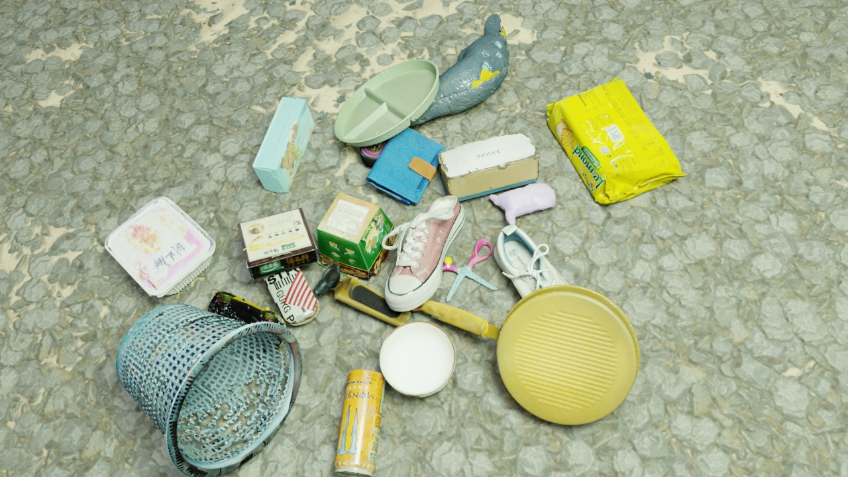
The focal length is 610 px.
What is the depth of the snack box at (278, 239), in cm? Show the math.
Edges: (243, 252), (311, 233)
Real size ≈ 11.7 cm
Apparent size = √((311 − 243)² + (252 − 233)²) = 71 px
Depth = focal length × real size ÷ apparent size = 610 × 11.7 ÷ 71 = 100.5 cm
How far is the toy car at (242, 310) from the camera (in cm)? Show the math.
Edges: (211, 299), (284, 324)
Real size ≈ 12.5 cm
Apparent size = √((284 − 211)² + (324 − 299)²) = 77 px
Depth = focal length × real size ÷ apparent size = 610 × 12.5 ÷ 77 = 99.0 cm
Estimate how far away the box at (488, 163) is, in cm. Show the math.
Edges: (441, 179), (537, 154)
Real size ≈ 17.6 cm
Apparent size = √((537 − 441)² + (179 − 154)²) = 99 px
Depth = focal length × real size ÷ apparent size = 610 × 17.6 ÷ 99 = 108.4 cm
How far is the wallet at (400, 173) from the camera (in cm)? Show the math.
Edges: (422, 135), (389, 195)
Real size ≈ 12.6 cm
Apparent size = √((422 − 389)² + (195 − 135)²) = 68 px
Depth = focal length × real size ÷ apparent size = 610 × 12.6 ÷ 68 = 113.0 cm
